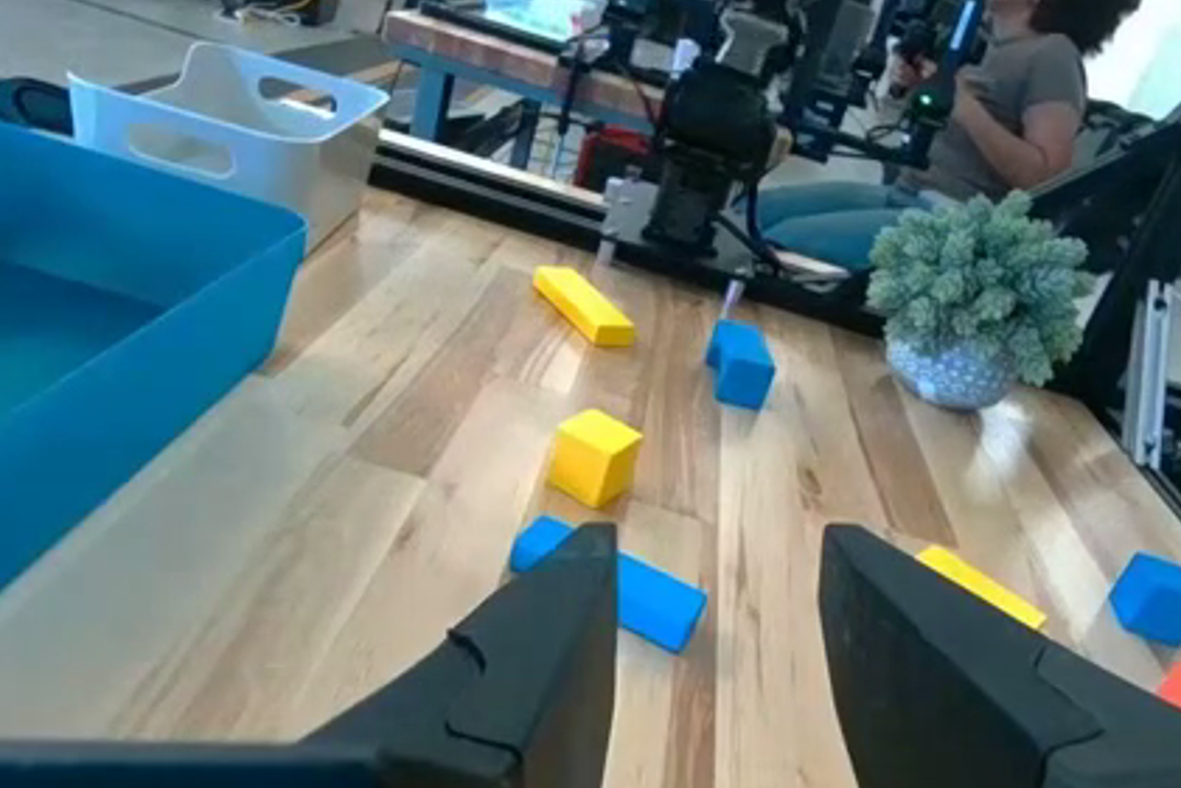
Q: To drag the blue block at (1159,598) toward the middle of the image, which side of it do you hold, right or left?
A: left
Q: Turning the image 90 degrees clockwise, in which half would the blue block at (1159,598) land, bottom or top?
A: bottom
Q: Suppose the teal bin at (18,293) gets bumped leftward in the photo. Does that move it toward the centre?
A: no
